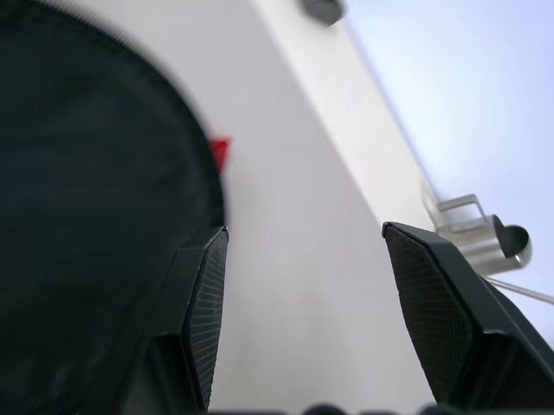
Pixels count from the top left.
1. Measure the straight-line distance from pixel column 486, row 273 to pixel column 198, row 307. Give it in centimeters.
Around 48.9 cm
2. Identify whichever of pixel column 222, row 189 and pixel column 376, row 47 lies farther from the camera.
Pixel column 376, row 47
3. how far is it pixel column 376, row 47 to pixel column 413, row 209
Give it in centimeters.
Around 27.7 cm
